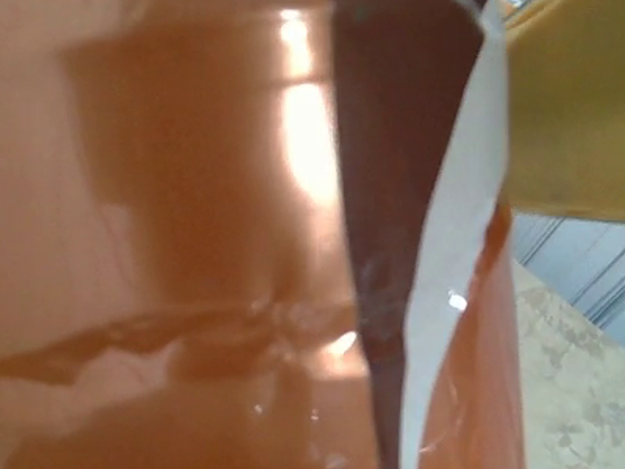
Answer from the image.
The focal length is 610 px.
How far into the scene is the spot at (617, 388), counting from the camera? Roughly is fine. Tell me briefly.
Somewhere near 0.60 m.
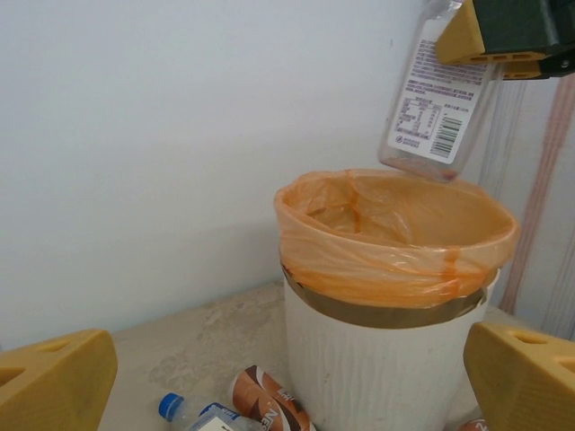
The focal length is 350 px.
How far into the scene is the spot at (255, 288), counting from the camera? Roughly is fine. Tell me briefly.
Somewhere near 0.78 m.
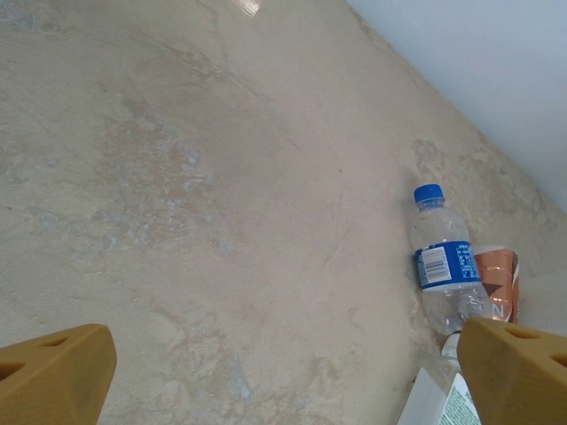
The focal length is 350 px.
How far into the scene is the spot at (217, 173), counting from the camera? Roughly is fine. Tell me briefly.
Somewhere near 0.29 m.
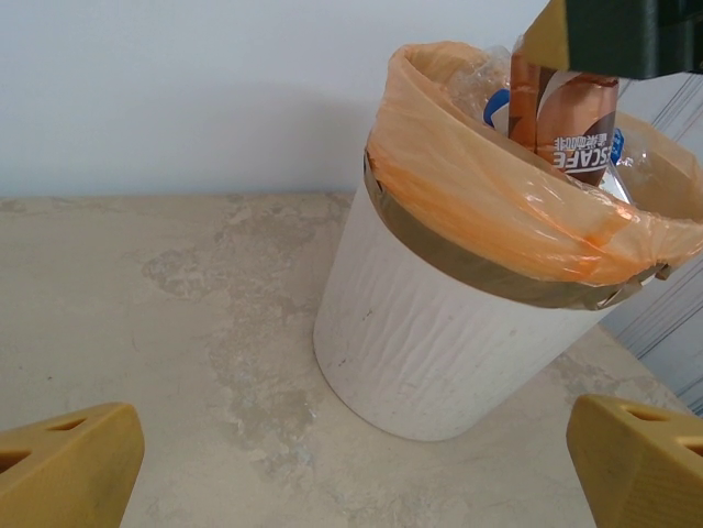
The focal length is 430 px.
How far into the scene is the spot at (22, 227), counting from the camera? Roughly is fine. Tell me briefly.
Somewhere near 0.47 m.
